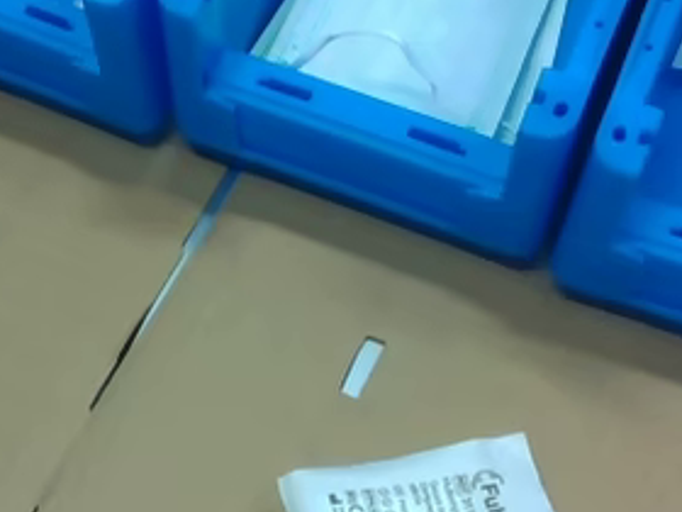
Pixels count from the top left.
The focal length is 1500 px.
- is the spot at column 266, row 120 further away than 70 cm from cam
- no
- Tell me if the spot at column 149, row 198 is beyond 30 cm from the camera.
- yes
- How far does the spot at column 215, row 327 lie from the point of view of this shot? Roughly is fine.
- 57 cm
